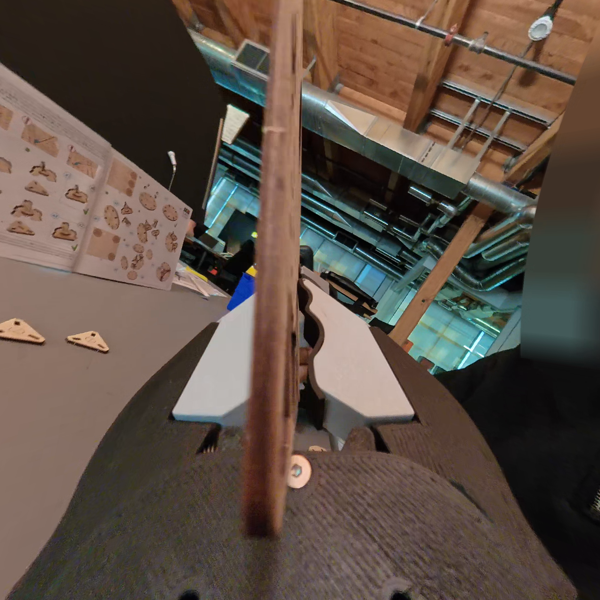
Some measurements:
the grey bench at (97, 406) depth from viewpoint: 16 cm.
distance between the brown wooden sheet at (281, 194) and the open instruction booklet at (87, 207): 38 cm.
point (209, 1) distance from lens: 334 cm.
